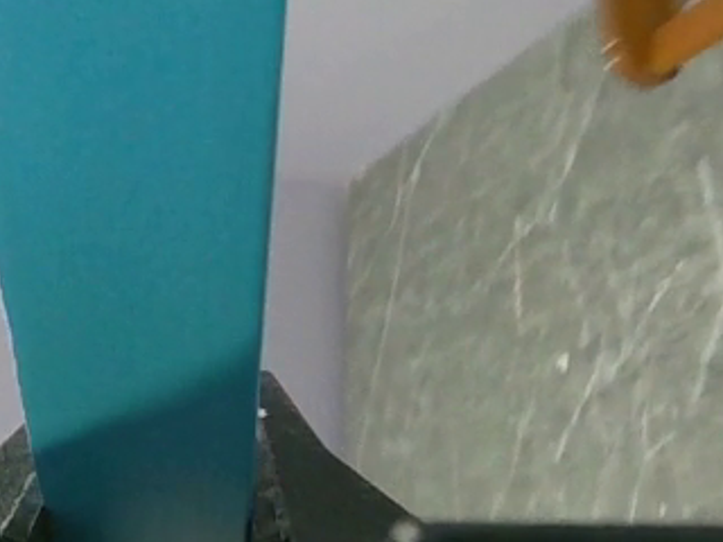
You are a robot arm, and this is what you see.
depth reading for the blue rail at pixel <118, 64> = 2.6 in
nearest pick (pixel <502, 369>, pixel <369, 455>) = pixel <502, 369>
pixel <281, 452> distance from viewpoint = 4.0 in
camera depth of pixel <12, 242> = 2.9 in
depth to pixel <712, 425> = 24.2 in
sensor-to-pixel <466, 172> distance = 35.0 in
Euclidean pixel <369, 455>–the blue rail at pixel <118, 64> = 35.8 in
